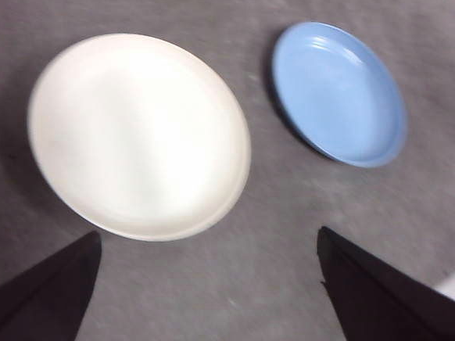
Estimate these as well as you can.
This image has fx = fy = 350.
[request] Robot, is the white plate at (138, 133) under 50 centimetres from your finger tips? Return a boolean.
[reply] true
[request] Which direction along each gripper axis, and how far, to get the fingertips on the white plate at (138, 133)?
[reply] left by 7.1 centimetres; down by 3.1 centimetres; forward by 22.6 centimetres
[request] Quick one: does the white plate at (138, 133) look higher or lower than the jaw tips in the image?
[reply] higher
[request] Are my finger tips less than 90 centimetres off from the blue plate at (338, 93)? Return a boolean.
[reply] true
